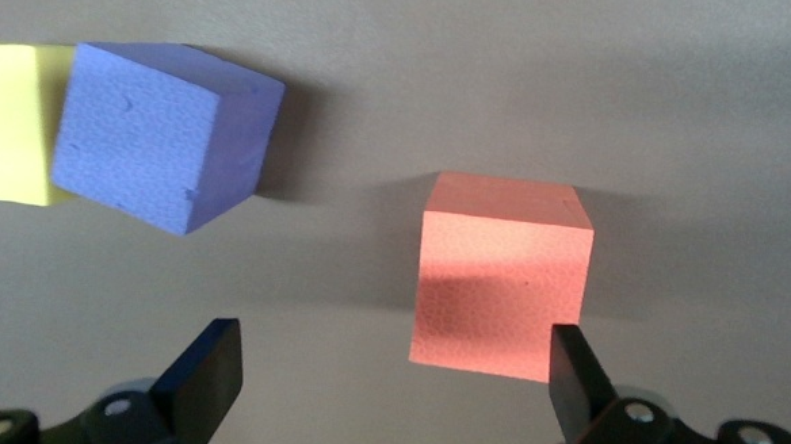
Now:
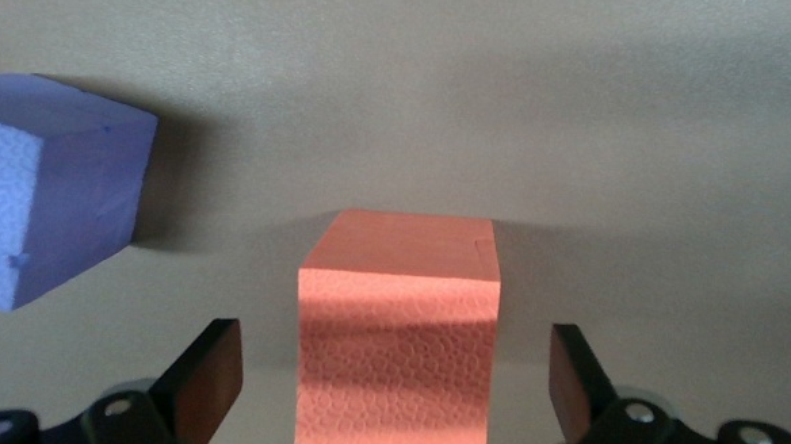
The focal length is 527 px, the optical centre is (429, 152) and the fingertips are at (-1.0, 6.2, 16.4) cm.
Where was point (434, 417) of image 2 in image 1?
[530, 341]
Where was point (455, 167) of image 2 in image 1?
[542, 139]
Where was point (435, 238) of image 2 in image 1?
[528, 197]
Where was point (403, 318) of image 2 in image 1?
[508, 257]
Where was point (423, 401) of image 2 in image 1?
[522, 327]
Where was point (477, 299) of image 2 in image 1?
[573, 244]
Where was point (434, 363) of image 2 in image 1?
[534, 295]
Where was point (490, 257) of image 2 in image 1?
[579, 212]
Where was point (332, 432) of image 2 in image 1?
[442, 350]
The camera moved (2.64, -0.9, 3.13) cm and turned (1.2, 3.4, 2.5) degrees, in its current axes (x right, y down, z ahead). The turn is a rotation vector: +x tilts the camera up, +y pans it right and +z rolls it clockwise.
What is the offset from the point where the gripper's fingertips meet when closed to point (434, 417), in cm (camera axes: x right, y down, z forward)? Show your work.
Same point in image 1: (530, 341)
Lens distortion: small
Without the rotation = (530, 341) rotated by (-1.2, -3.4, -2.5) degrees = (507, 348)
Parallax in x = 507 − 434 = 73 px
Pixels from centre = 507 − 429 = 78 px
Depth = (focal length × move right − pixels from centre × move ahead) ÷ parallax = (527 × 2.64 − 78 × 3.13) ÷ 73 = (1391.28 − 244.14) ÷ 73 = 1147.14 ÷ 73 = 15.7 cm
Right of the camera = (x − centre x) × depth ÷ focal length = (434 − 429) × 15.7 ÷ 527 = 0.1 cm
Down from the camera = (y − centre y) × depth ÷ focal length = (417 − 152) × 15.7 ÷ 527 = 7.9 cm
From the fingertips = (right, down, depth) − fingertips = (0.1, 7.9, 15.7) − (-1.0, 6.2, 16.4) = (1.1, 1.7, -0.7) cm
Between the fingers? maybe
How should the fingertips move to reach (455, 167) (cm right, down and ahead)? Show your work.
Same point in image 1: (542, 139)
Lens distortion: small
Without the rotation = (542, 139) rotated by (-1.2, -3.4, -2.5) degrees = (509, 146)
Parallax in x = 509 − 455 = 54 px
Pixels from centre = 509 − 429 = 80 px
Depth = (focal length × move right − pixels from centre × move ahead) ÷ parallax = (527 × 2.64 − 80 × 3.13) ÷ 54 = (1391.28 − 250.4) ÷ 54 = 1140.88 ÷ 54 = 21.1 cm
Right of the camera = (x − centre x) × depth ÷ focal length = (455 − 429) × 21.1 ÷ 527 = 1.0 cm
Down from the camera = (y − centre y) × depth ÷ focal length = (167 − 152) × 21.1 ÷ 527 = 0.6 cm
From the fingertips = (right, down, depth) − fingertips = (1.0, 0.6, 21.1) − (-1.0, 6.2, 16.4) = (2.0, -5.6, 4.7) cm
Between the fingers? no
